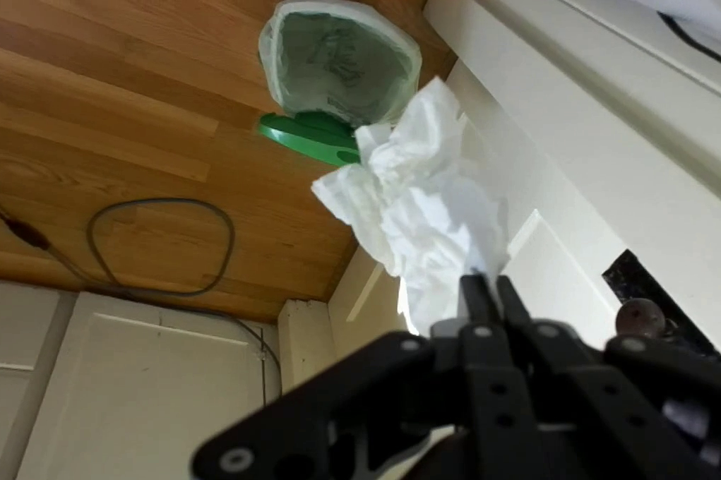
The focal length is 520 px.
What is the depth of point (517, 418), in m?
0.089
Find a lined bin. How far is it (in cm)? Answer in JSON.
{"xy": [356, 78], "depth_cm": 110.5}
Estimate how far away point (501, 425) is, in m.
0.087
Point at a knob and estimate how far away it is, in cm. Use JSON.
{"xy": [639, 318], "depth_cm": 56.3}
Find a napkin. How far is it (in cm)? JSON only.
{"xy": [420, 190], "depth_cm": 17.5}
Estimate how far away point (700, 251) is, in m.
0.447
